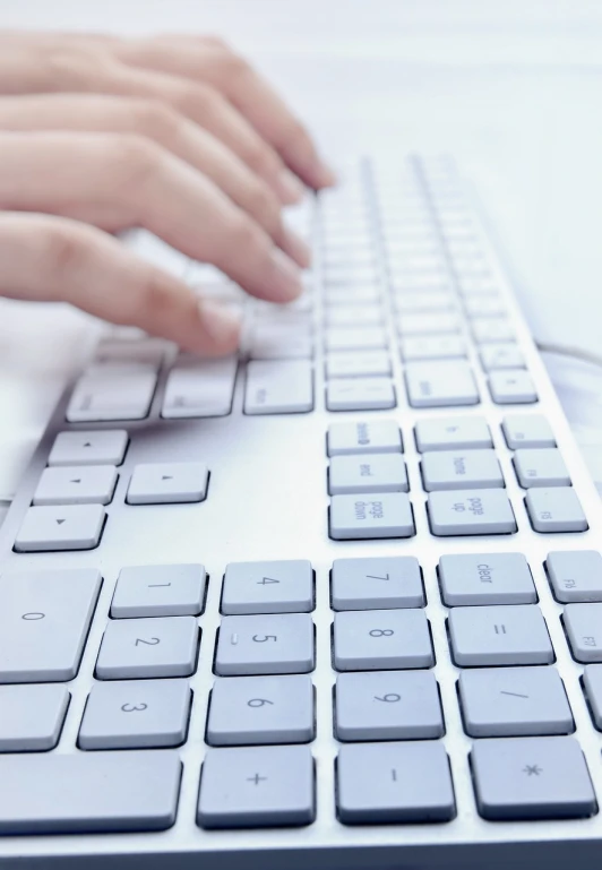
From the camera, how far is the spot at pixel (527, 550) (m)? Answer in JSON.
Answer: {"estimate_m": 0.222}
Which is at less depth: the gray key at (532, 778) or the spot at pixel (94, 519)? Answer in JSON.
Answer: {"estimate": "gray key at (532, 778)"}
What's the distance from my viewpoint to the spot at pixel (28, 731) (m)? Answer in JSON.
Answer: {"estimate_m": 0.190}
How far is the spot at pixel (162, 604) from where the picture was taken (m)? Answer in JSON.
Answer: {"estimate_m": 0.212}
What is the true 3D distance from the spot at pixel (527, 550) to the gray key at (532, 778) (m)? Answer in JSON.
Answer: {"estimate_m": 0.051}
